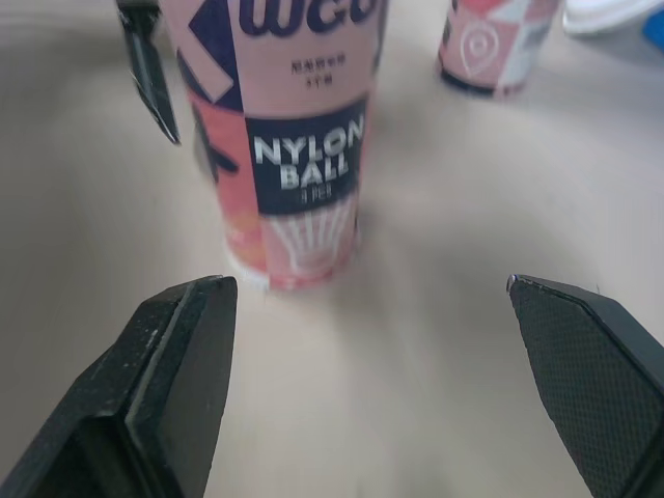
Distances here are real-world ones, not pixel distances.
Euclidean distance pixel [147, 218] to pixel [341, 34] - 14 centimetres
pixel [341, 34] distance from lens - 10 centimetres
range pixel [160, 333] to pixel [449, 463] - 11 centimetres
